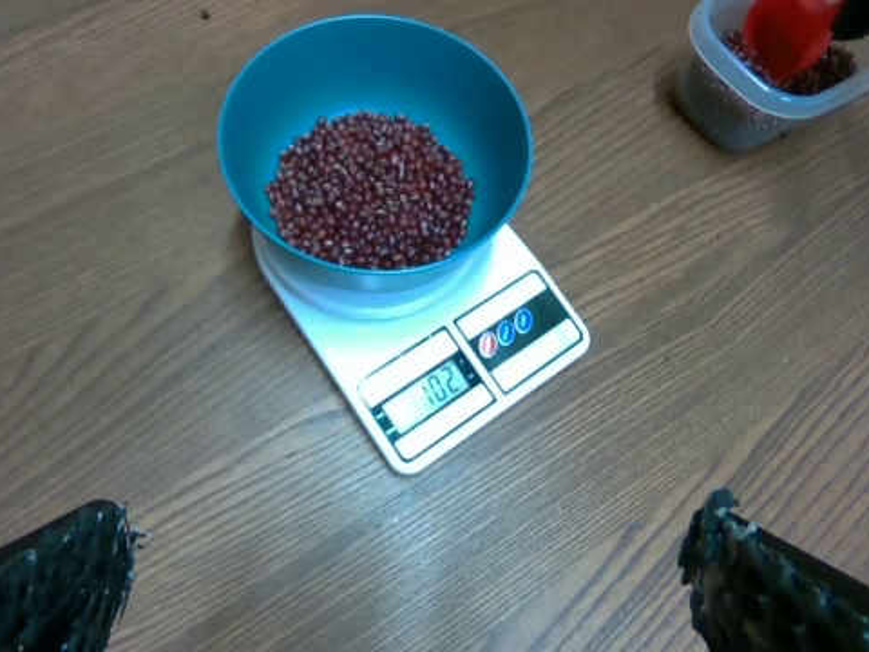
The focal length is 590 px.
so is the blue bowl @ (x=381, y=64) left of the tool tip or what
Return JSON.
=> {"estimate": true}
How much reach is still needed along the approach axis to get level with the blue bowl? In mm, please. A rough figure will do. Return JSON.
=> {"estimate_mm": 324}
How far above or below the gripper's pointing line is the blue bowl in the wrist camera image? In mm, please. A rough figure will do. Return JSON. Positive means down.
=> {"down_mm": -59}
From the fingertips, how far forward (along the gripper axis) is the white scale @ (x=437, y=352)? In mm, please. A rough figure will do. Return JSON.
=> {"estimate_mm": 243}
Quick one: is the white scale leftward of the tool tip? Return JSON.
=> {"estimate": false}
